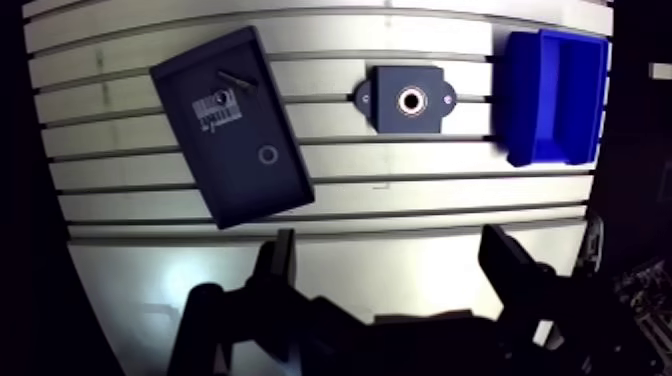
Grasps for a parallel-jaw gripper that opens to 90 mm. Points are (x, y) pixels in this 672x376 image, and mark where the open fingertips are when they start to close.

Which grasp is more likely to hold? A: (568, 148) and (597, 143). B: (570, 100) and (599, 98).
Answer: B

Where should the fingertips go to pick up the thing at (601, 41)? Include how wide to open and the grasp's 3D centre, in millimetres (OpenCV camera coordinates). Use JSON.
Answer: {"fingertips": [[507, 50], [544, 85]], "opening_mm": 64, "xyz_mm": [228, -137, 366]}

